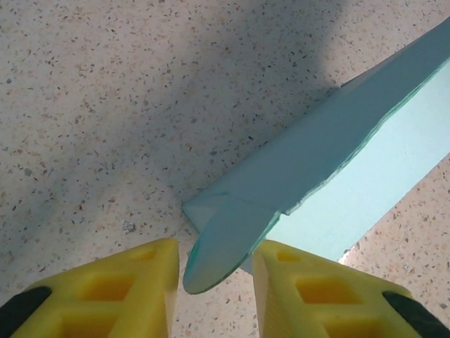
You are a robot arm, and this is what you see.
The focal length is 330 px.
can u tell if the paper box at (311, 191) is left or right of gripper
Right

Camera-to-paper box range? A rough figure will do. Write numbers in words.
Eighty-one millimetres

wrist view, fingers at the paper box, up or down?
Up

